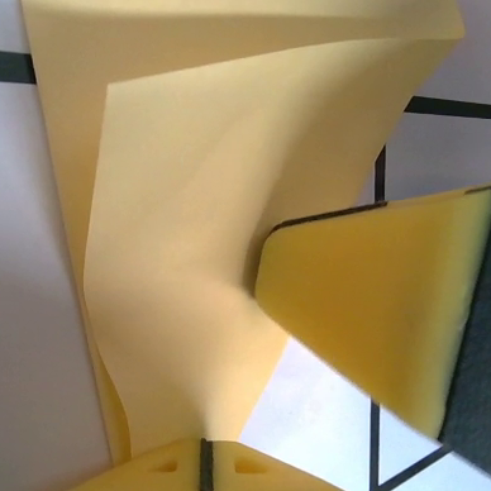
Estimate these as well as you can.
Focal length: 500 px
1. how far r the fingers from the curled sheet near x=219, y=109
A. 0.014 meters
B. 0.030 meters
C. 0.065 meters
C
